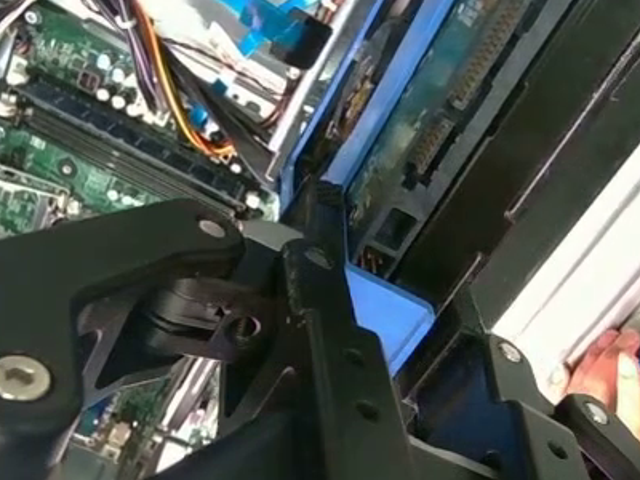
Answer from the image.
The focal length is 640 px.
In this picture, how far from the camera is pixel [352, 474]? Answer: 2.7 inches
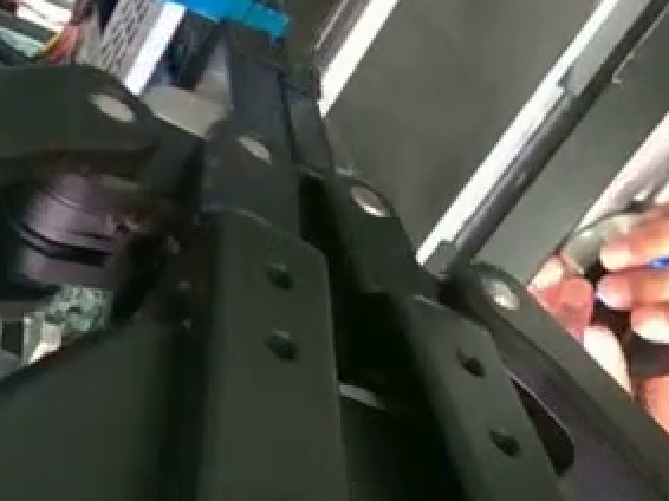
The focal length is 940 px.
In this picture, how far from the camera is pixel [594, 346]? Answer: 16.9 inches
